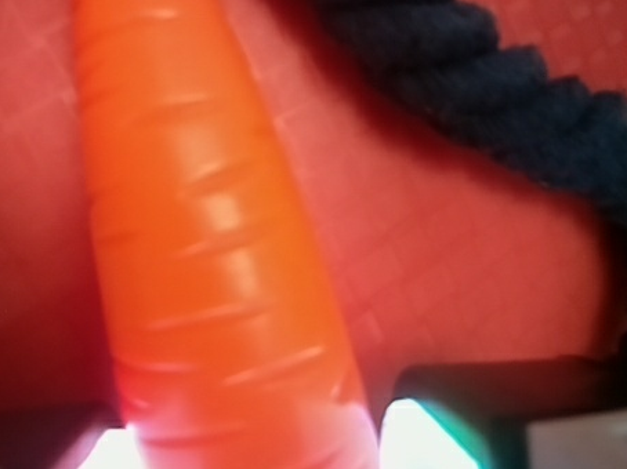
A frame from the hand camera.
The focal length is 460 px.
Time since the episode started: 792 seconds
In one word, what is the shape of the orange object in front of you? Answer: Tapered
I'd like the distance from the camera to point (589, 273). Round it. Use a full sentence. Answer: In this image, the depth of point (589, 273) is roughly 0.10 m.
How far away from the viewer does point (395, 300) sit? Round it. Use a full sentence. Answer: The distance between the lens and point (395, 300) is 0.08 m.
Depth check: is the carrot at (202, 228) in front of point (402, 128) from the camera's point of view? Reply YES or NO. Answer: YES
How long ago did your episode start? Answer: 792 seconds ago
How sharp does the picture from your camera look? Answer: Somewhat blurry and soft
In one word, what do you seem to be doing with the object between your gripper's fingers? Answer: Grasping
